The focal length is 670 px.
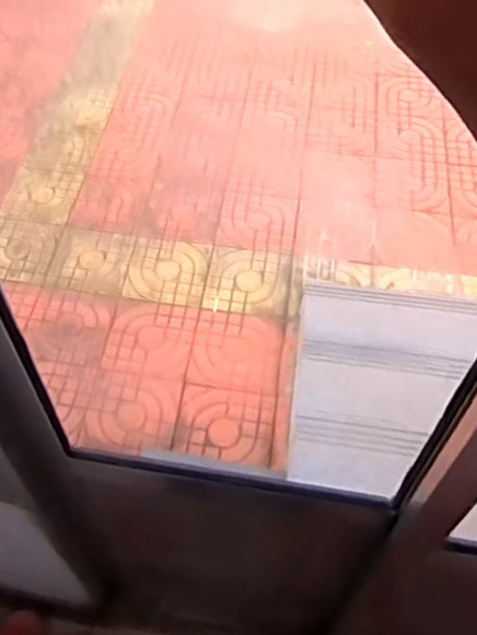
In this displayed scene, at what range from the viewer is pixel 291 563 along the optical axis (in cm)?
152.4

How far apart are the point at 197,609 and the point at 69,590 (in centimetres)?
29.7

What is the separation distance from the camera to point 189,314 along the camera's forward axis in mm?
2710

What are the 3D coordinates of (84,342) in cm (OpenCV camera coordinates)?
(-54.5, 8.8, 236.2)

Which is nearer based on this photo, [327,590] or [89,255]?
[327,590]

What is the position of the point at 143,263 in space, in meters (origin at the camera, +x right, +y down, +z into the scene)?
(-0.388, -0.220, 2.716)

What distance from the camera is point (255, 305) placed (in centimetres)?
262.6

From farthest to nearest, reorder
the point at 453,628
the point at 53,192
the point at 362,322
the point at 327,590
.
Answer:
the point at 53,192, the point at 362,322, the point at 327,590, the point at 453,628

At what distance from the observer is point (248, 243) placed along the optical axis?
2.859 m

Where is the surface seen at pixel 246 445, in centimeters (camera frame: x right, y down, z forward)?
(2.5, 42.2, 228.3)

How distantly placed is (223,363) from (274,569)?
1067mm

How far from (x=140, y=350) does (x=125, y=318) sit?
0.154 meters

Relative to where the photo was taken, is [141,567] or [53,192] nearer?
[141,567]

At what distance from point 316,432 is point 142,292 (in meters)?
0.903

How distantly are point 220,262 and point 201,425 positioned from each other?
32.83 inches

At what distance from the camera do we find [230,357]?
2.531m

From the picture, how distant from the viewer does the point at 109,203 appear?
2.789 metres

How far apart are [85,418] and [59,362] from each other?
245 millimetres

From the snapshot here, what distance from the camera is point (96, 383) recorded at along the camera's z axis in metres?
2.268

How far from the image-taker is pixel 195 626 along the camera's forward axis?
1623 mm

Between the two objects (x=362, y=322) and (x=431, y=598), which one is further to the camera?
(x=362, y=322)

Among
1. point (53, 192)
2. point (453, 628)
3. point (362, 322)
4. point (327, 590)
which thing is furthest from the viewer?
point (53, 192)

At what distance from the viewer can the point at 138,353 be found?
233.8cm
